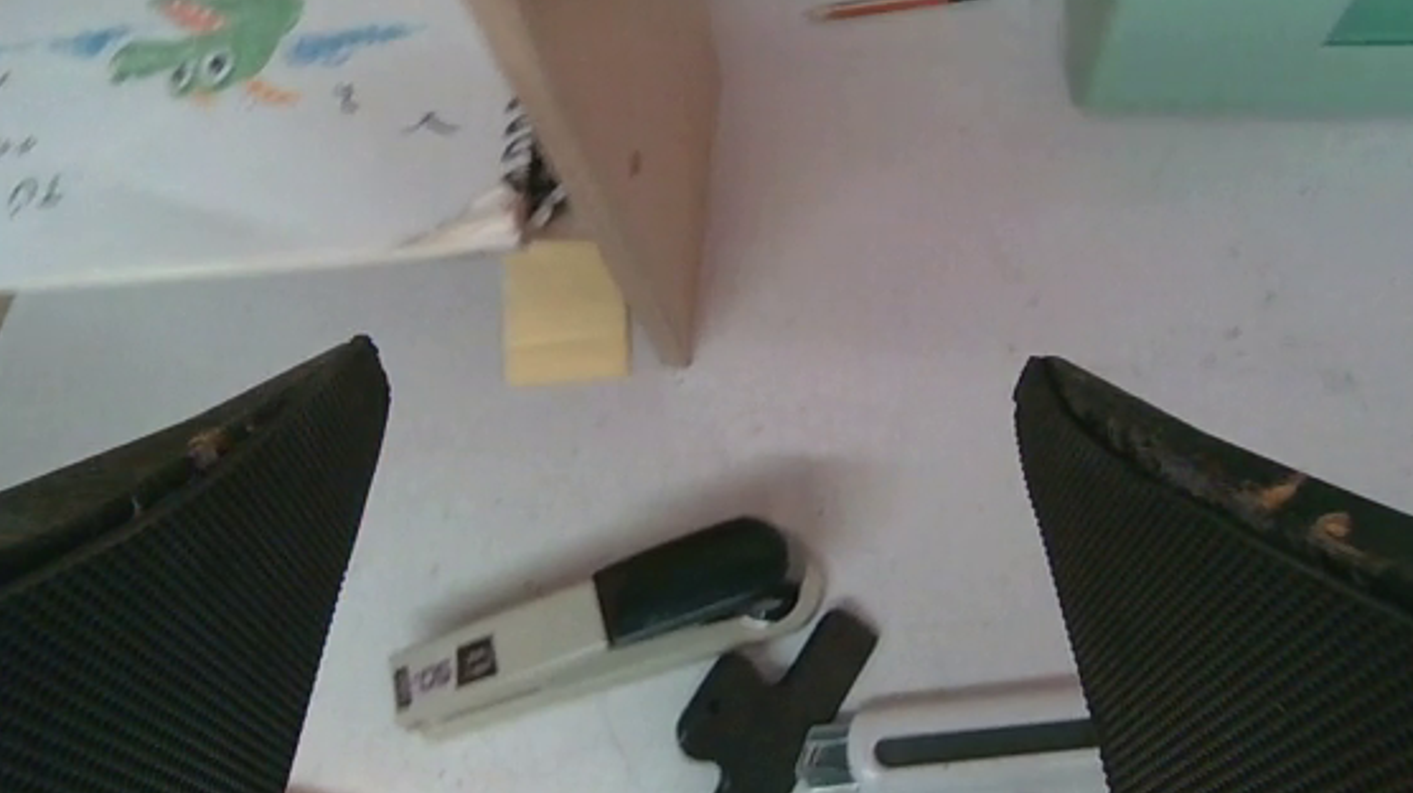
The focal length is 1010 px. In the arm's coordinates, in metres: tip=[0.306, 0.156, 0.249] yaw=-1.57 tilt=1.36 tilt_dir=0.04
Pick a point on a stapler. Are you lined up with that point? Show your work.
Stapler: pixel (723, 588)
Where the gripper would land, going straight down: (795, 596)
Offset right in the picture ~ -0.021 m
Offset up in the picture ~ -0.001 m
Picture right, in the arm's axes = (cos(yaw), sin(yaw)) = (cos(-1.57), sin(-1.57)) = (0.001, -1.000)
Picture up, in the arm's axes = (-sin(yaw), cos(yaw)) = (1.000, 0.001)
Move = offset right * picture right + offset up * picture up = -0.021 * (0.001, -1.000) + (-0.001) * (1.000, 0.001) = (-0.001, 0.021) m
Goal = tip + move = (0.306, 0.156) + (-0.001, 0.021) = (0.305, 0.177) m
Distance to move = sqrt((-0.001)**2 + 0.021**2) = 0.021 m
Lined up (within 0.02 m)? 0.021 >= 0.02, so no
